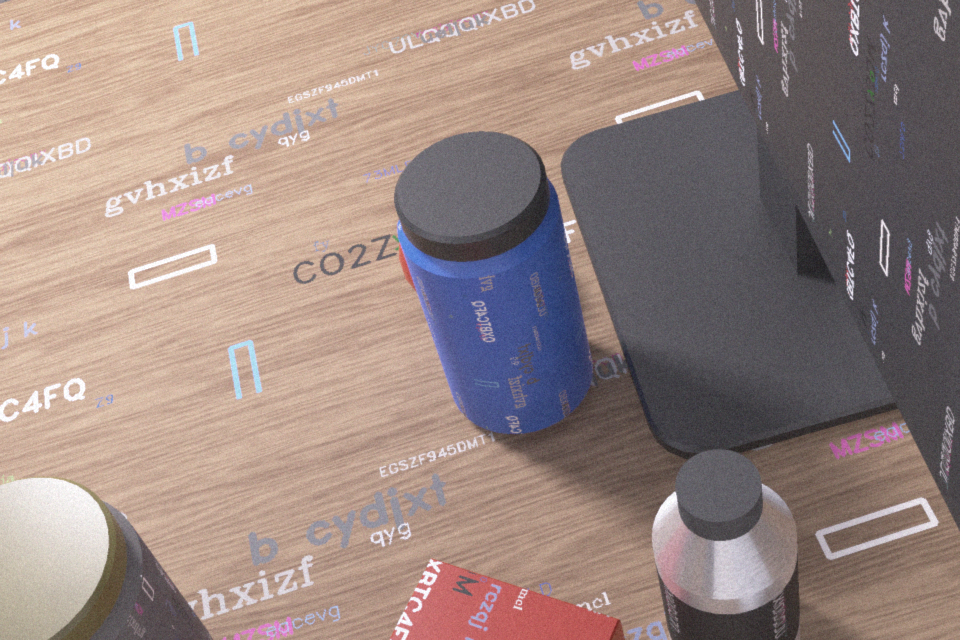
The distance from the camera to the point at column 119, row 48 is 916mm.
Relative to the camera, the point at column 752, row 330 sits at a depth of 668mm.
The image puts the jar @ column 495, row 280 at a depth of 578mm.
